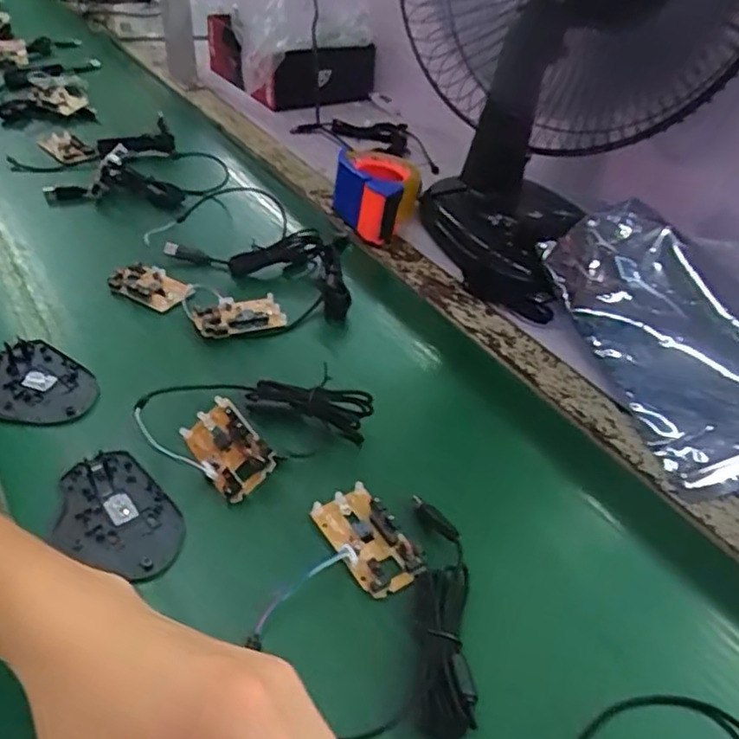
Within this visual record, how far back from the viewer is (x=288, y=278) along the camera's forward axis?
69.9 centimetres

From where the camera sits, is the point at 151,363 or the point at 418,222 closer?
the point at 151,363

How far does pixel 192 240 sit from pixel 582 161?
43.2 centimetres

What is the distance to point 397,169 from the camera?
822 millimetres

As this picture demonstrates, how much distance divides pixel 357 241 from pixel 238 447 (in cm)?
35.5

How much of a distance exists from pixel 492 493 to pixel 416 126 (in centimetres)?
79.9

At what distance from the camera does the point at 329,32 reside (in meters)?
1.15

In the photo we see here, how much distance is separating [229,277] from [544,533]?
16.10 inches

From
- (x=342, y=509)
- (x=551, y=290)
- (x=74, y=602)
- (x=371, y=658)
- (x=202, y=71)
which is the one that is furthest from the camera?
(x=202, y=71)

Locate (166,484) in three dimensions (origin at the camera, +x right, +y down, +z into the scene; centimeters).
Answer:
(-14.4, 8.2, 47.0)

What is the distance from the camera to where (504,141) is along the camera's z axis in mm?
642

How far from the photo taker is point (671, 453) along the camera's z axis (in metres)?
0.52

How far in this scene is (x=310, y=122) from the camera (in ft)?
3.51

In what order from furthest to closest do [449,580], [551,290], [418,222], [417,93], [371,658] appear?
[417,93] > [418,222] > [551,290] > [449,580] > [371,658]

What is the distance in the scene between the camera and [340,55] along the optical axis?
1167 mm

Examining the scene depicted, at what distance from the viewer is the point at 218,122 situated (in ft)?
3.48

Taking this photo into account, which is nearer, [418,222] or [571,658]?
[571,658]

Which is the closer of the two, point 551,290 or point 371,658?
point 371,658

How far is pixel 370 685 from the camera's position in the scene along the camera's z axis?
366 mm

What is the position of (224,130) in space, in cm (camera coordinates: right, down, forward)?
(-22.6, -37.4, 103.2)

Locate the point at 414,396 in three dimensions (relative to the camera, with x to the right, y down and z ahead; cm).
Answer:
(3.9, 2.3, 56.2)

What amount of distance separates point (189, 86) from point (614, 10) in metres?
0.79

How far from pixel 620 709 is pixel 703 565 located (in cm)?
13.2
